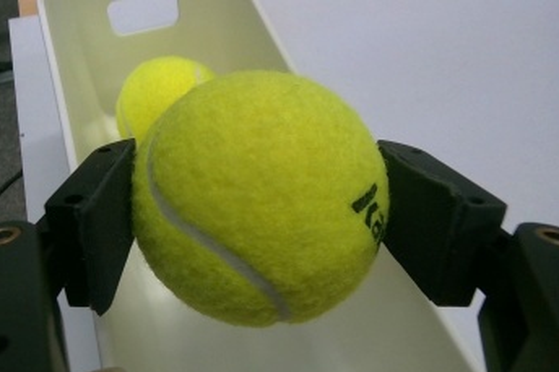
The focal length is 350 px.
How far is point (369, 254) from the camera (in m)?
0.07
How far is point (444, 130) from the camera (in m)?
0.25
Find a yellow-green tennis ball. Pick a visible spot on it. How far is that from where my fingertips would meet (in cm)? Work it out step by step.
Where the fingertips would meet: pixel (247, 179), depth ~ 10.8 cm
Yellow-green tennis ball: pixel (259, 211), depth ~ 6.0 cm
Ahead = object depth - fingertip depth = 6.0 - 10.8 = -4.8 cm
Right of the fingertips ~ 0.0 cm
Down from the fingertips ~ 0.8 cm
Distance = sqrt(ahead**2 + right**2 + down**2) = sqrt((-4.8)**2 + 0.0**2 + 0.8**2) = 4.9 cm
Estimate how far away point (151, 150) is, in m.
0.07
